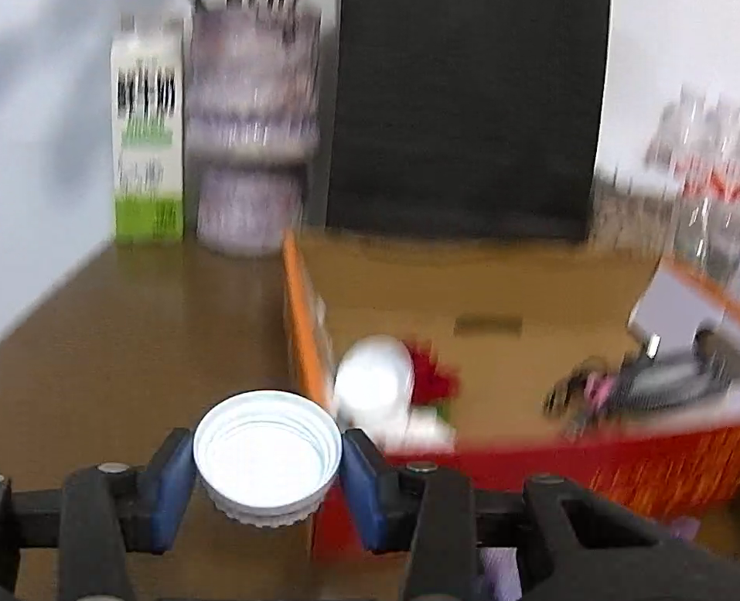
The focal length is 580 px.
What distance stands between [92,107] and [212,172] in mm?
216

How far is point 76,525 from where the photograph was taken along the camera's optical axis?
72 mm

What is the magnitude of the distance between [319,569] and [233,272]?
33.3cm

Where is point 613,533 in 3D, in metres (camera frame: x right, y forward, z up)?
(0.042, 0.084, -0.037)

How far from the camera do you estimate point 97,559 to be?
2.56 inches

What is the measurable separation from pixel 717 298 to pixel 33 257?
78.1 centimetres

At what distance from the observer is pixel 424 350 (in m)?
0.341

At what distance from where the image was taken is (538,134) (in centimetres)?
51.2

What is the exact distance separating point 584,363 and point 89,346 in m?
0.363

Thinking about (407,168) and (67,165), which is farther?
(67,165)

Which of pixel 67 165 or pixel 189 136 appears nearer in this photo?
pixel 189 136

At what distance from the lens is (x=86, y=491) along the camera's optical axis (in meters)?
0.083

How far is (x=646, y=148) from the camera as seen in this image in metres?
0.625

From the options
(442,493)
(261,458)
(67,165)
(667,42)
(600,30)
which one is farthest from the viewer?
(67,165)

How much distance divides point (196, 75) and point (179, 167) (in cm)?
9.9

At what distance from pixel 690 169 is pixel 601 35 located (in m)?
0.206

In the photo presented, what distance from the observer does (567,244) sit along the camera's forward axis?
0.550 metres

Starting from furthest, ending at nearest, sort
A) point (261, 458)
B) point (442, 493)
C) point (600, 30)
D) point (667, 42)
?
point (667, 42)
point (600, 30)
point (261, 458)
point (442, 493)

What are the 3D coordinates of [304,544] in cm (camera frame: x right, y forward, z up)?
(-2.6, 24.0, -10.9)

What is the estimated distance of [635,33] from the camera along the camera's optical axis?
570mm

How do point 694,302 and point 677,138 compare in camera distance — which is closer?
point 694,302

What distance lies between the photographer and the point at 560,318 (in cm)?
45.9

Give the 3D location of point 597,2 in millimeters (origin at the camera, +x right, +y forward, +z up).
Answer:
(220, 453, 268)
